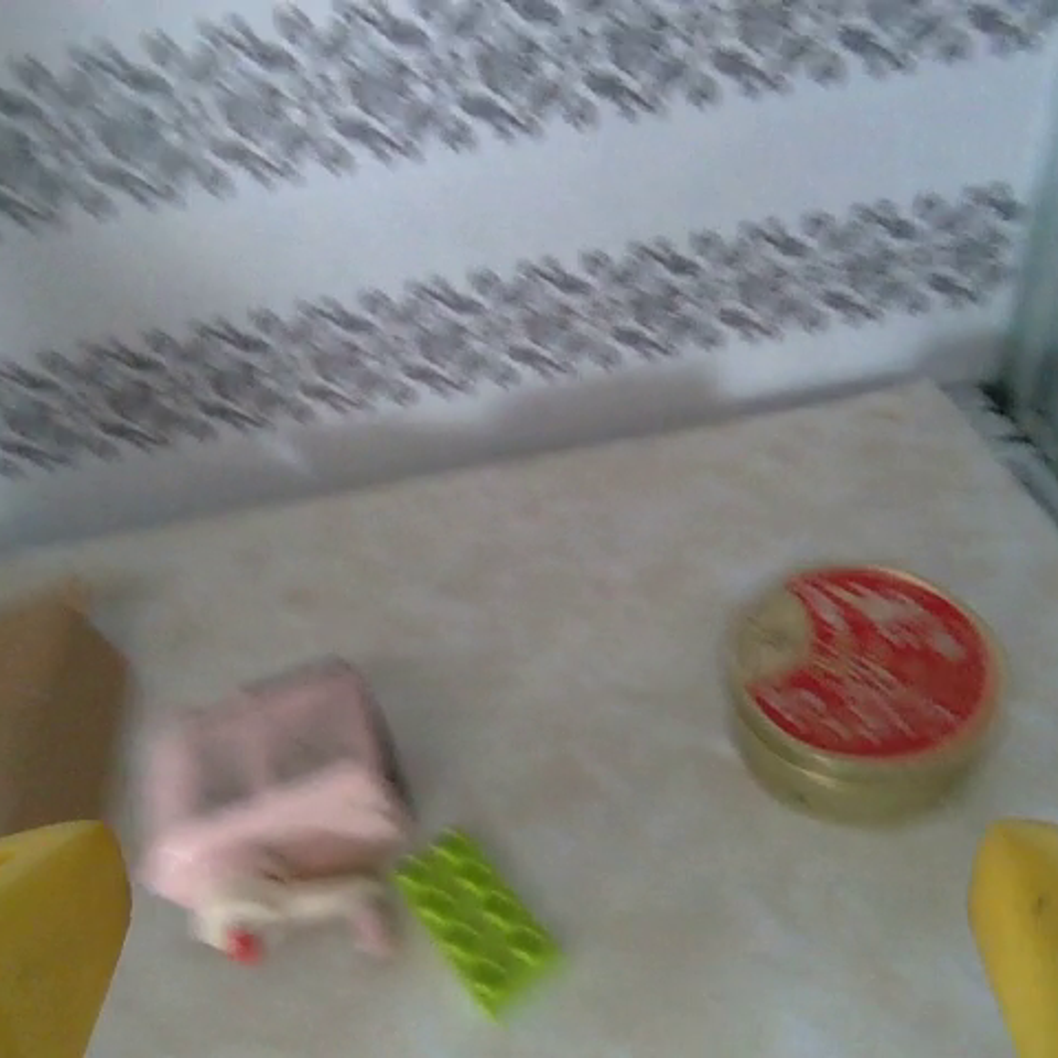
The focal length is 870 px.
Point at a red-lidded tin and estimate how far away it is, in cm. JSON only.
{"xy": [865, 688], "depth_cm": 30.8}
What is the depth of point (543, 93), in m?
0.405
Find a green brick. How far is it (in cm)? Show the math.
Pixel: (474, 920)
Edges: (421, 851), (530, 989)
Size in the image = √((530 - 421)² + (989 - 851)²) = 176 px
Physical size ≈ 6.2 cm
Depth = focal length · physical size / size in the image = 870 · 6.2 / 176 = 30.6 cm
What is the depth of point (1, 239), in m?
0.422
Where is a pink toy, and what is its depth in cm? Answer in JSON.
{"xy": [270, 805], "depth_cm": 29.0}
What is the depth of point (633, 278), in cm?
46.8
